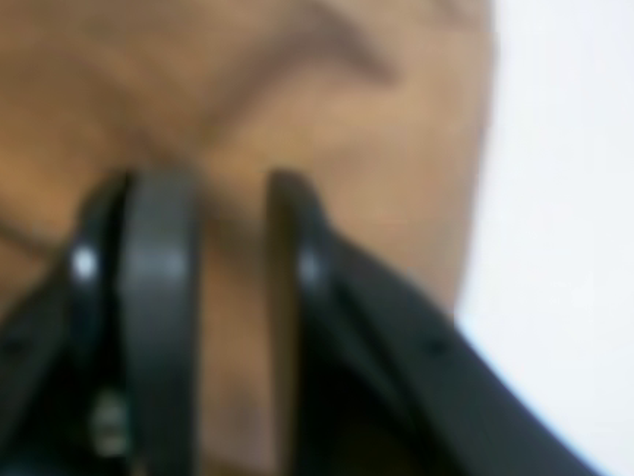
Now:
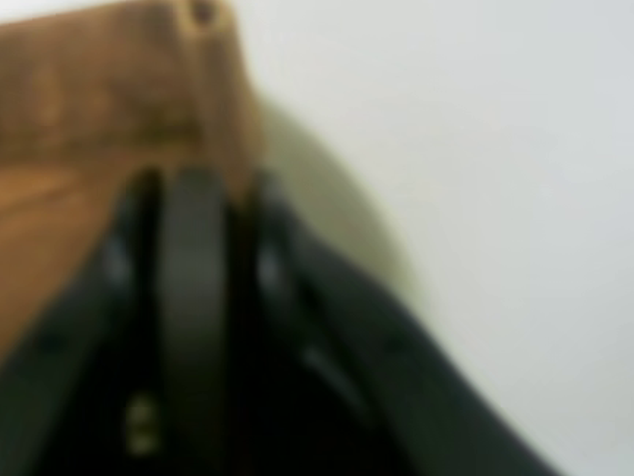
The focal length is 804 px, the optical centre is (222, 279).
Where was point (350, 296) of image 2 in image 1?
on the gripper
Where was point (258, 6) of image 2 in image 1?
out of view
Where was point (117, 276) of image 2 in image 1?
on the gripper
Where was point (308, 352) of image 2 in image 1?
on the gripper
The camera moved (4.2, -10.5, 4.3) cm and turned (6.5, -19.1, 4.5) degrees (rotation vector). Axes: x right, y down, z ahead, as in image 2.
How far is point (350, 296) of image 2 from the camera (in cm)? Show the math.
Same point in image 1: it moves with the camera, so can't triangulate
Depth: about 9.0 cm
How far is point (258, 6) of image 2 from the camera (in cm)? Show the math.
Same point in image 1: out of view, so can't triangulate
Depth: about 12.7 cm
